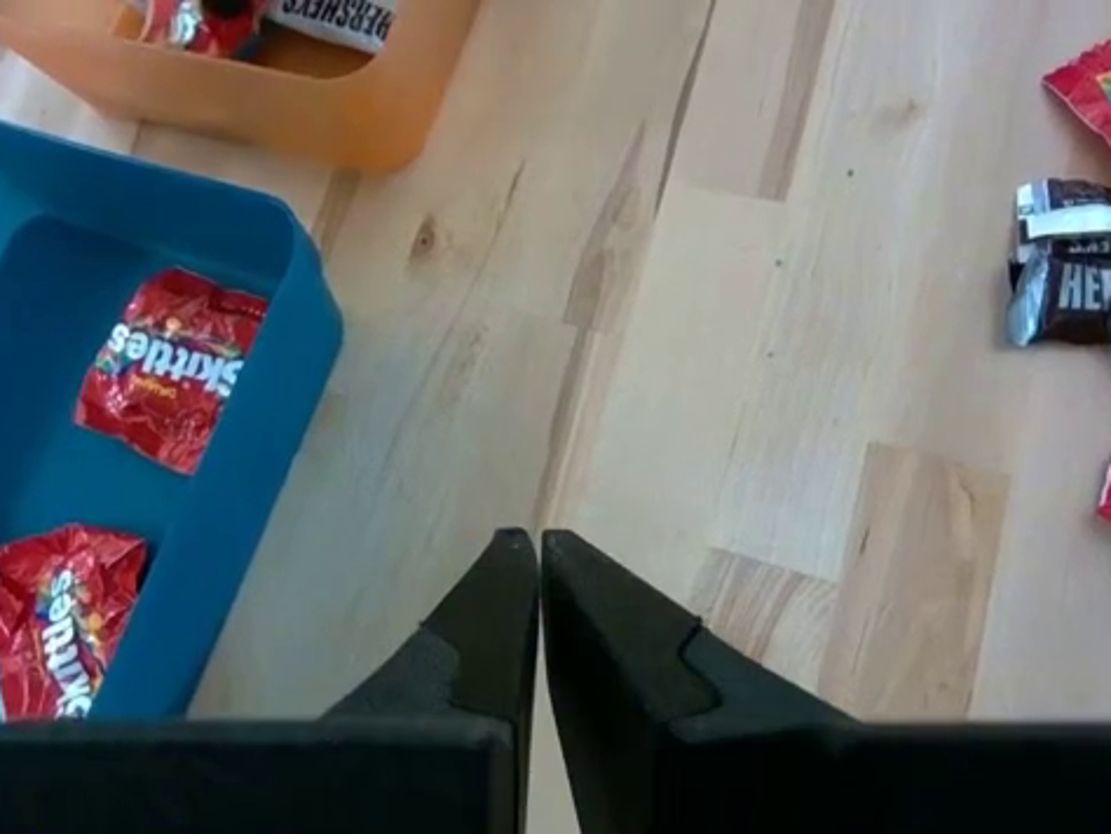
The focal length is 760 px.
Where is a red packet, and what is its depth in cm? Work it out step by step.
Position in the image: (162, 376)
Edge pixels: (130, 444), (206, 280)
Apparent size = sqrt((206 - 130)^2 + (444 - 280)^2) = 181 px
Actual size ≈ 6.9 cm
Depth = focal length * actual size / apparent size = 760 * 6.9 / 181 = 29.0 cm
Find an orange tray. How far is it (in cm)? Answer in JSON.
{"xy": [329, 104], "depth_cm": 26.1}
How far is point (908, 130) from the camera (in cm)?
27.1
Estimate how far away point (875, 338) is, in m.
0.257
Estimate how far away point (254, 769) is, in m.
0.035
